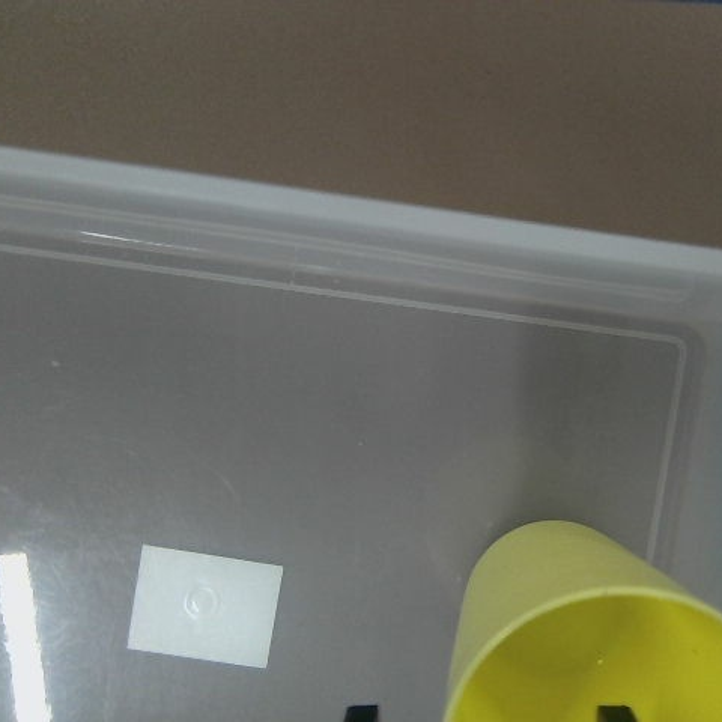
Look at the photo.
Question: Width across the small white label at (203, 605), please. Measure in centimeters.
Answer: ~4 centimeters

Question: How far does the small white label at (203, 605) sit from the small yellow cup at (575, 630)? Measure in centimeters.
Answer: ~12 centimeters

